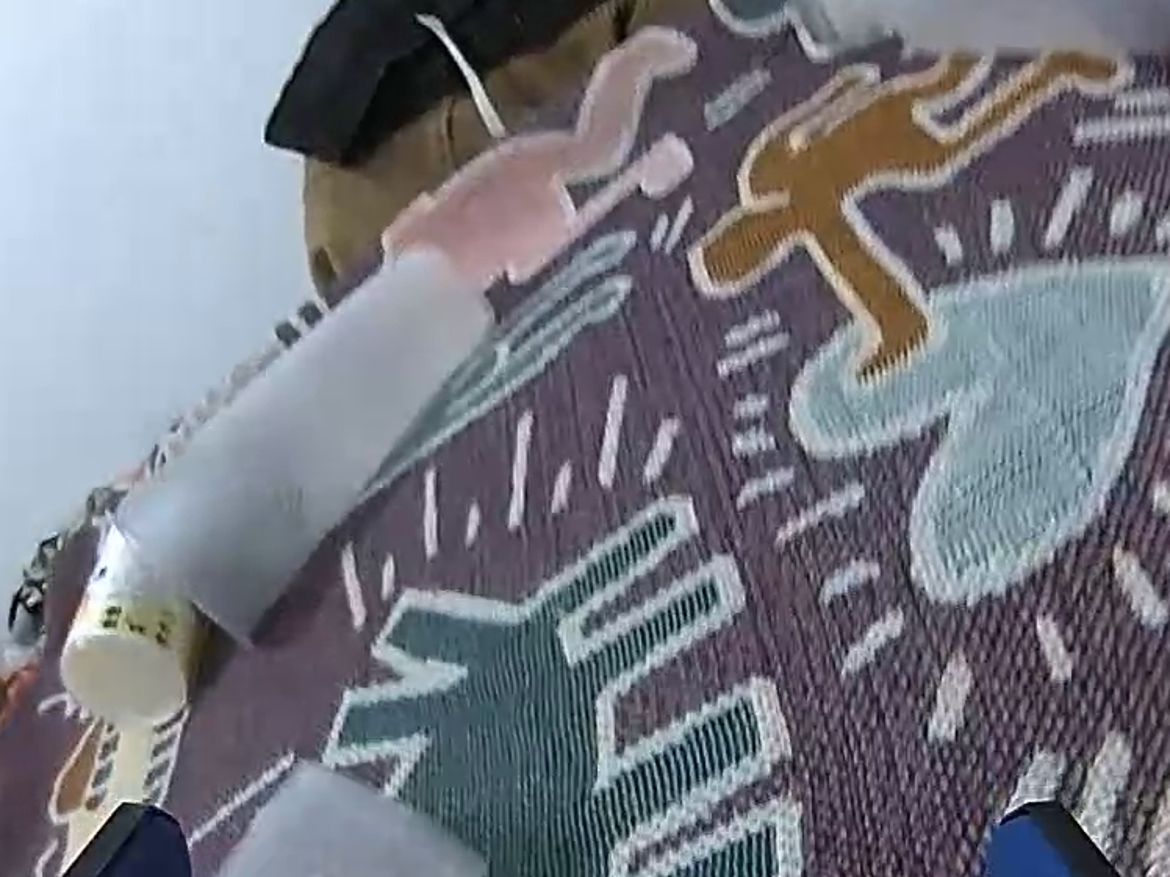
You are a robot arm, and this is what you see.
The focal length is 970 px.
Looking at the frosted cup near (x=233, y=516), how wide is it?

6.8 centimeters

